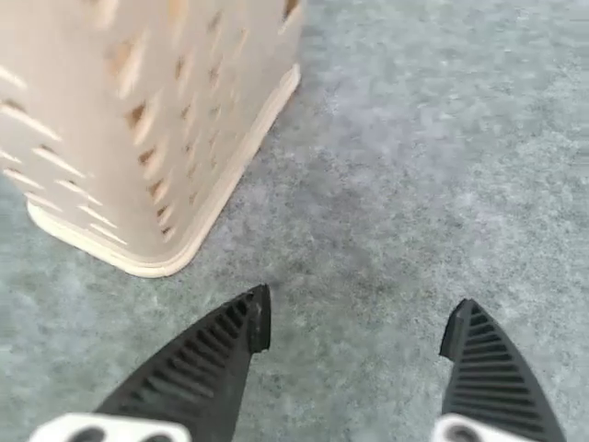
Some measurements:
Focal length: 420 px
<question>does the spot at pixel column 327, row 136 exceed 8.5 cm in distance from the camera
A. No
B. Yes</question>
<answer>B.</answer>
